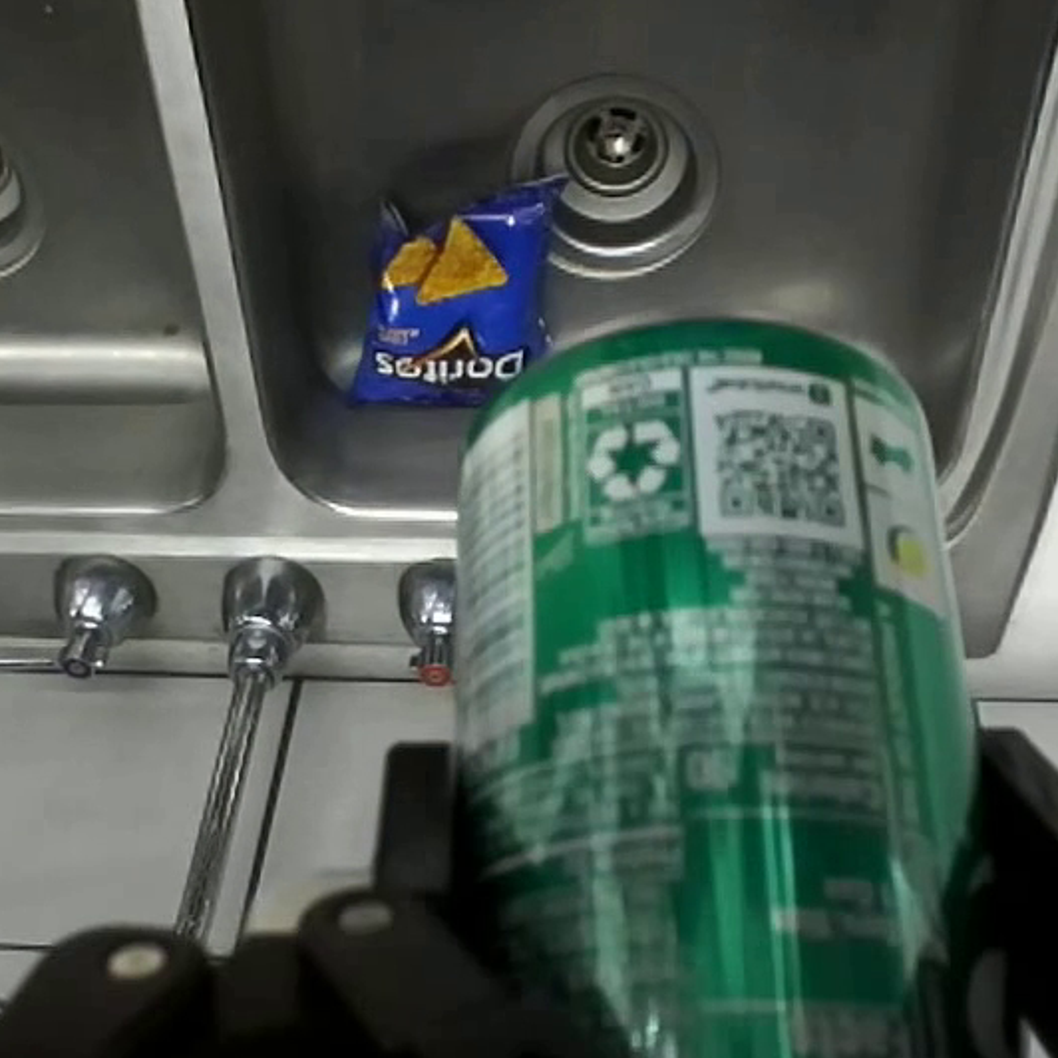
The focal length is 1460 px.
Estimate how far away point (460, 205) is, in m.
0.78
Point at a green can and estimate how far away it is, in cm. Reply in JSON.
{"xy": [714, 736], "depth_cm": 13.7}
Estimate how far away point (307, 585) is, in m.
0.81
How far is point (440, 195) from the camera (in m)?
0.77
